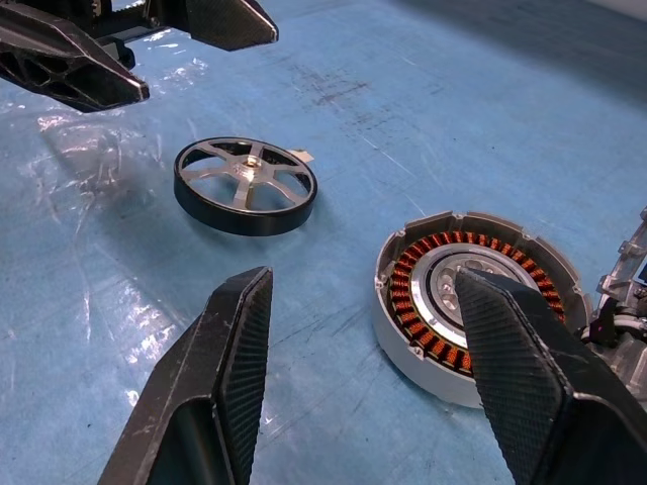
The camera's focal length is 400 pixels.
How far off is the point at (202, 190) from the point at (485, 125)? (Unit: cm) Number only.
23.1

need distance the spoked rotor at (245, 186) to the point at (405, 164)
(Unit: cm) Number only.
12.6

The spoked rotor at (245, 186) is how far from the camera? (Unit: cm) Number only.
22.2

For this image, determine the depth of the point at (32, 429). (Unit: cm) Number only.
16.4

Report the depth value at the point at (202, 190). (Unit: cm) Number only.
24.1

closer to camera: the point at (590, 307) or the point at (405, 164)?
point at (590, 307)

